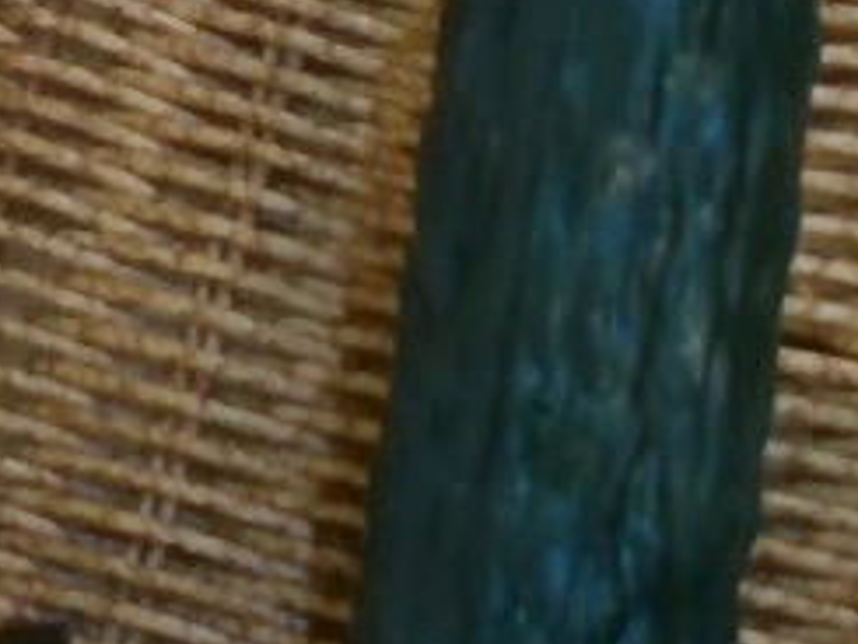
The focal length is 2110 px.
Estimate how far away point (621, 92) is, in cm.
19.0
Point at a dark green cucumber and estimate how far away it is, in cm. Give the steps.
Pixel: (614, 281)
Edge pixels: (417, 208), (786, 270)
Size in the image = √((786 − 417)² + (270 − 208)²) = 374 px
Actual size ≈ 3.4 cm
Distance from the camera = focal length × actual size ÷ size in the image = 2110 × 3.4 ÷ 374 = 19.2 cm
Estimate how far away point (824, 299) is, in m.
0.236
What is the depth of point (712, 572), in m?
0.190
